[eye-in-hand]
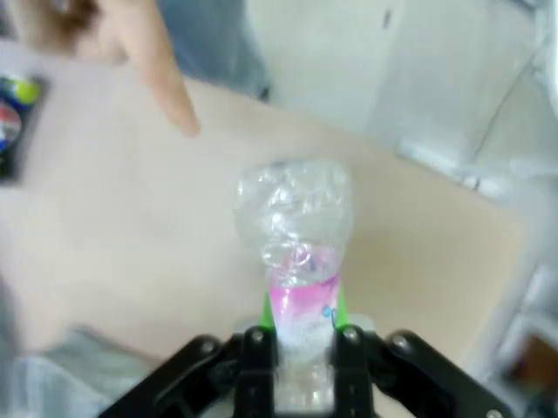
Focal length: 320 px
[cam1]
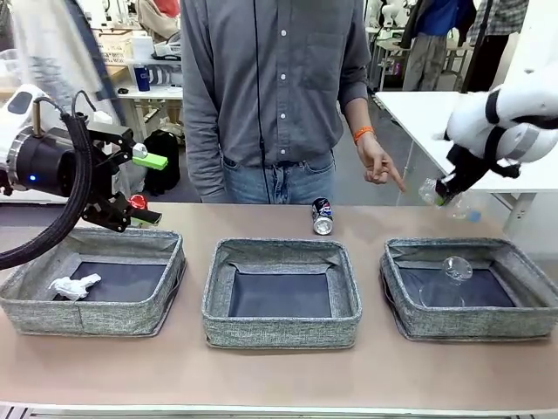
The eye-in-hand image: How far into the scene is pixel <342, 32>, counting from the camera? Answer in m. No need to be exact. 1.04 meters
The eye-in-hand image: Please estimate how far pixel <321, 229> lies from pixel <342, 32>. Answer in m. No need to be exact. 1.18 meters
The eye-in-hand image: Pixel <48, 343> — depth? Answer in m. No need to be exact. 0.28 meters
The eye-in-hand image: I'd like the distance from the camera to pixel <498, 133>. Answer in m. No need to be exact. 1.02 meters
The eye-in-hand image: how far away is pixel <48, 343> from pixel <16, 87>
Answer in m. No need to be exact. 0.27 meters
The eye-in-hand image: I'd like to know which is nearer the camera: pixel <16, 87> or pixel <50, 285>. Pixel <16, 87>
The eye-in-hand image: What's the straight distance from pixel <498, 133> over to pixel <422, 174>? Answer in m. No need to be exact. 1.14 meters
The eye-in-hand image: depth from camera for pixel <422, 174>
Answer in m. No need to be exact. 0.22 meters
